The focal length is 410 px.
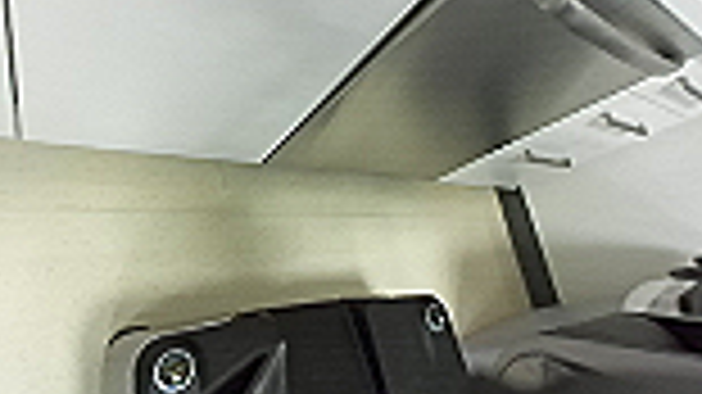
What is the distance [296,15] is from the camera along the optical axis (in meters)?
0.560

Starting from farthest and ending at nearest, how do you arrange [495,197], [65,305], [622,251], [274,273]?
[495,197], [622,251], [274,273], [65,305]

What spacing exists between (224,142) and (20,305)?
0.467 m

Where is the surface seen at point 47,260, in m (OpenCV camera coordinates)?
(-0.569, 0.119, 0.762)

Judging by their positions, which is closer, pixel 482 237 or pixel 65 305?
pixel 65 305

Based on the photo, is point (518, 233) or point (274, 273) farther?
point (518, 233)

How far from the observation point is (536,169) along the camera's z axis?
56.65 inches

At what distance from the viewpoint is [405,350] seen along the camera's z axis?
0.806 meters

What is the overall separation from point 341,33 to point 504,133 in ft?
2.008

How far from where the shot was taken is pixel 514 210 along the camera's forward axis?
163.2 cm

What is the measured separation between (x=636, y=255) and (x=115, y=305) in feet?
4.755

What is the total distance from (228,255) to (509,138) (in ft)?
2.527

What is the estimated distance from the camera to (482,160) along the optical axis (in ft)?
4.083

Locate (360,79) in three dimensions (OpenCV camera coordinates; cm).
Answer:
(1.6, -20.4, 70.8)

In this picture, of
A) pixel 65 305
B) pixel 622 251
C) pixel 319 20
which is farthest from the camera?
pixel 622 251

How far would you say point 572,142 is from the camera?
1212 millimetres

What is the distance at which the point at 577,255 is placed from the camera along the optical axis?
4.746 feet

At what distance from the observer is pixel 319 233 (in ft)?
3.698

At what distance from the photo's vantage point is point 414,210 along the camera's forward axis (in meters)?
1.385

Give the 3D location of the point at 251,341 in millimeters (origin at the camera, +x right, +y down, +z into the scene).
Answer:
(-157, 229, 650)

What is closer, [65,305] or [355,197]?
[65,305]

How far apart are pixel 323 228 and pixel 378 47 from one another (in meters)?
0.605

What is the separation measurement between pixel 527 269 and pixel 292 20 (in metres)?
1.370
